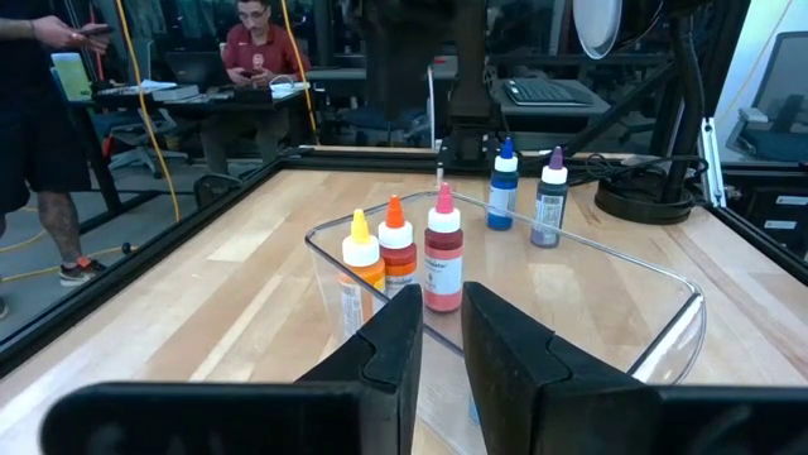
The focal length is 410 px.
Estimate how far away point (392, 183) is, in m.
0.713
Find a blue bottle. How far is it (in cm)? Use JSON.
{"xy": [506, 163], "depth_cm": 50.5}
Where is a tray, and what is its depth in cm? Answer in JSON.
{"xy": [624, 309], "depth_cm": 38.9}
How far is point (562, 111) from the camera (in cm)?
105.0
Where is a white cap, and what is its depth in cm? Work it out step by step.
Pixel: (394, 235)
Edge pixels: (379, 235), (413, 235)
Span in pixels = 413 − 379 = 34 px
Physical span ≈ 2.7 cm
Distance = focal length × physical span ÷ span in pixels = 410 × 2.7 ÷ 34 = 32.6 cm
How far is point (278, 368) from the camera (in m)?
0.322
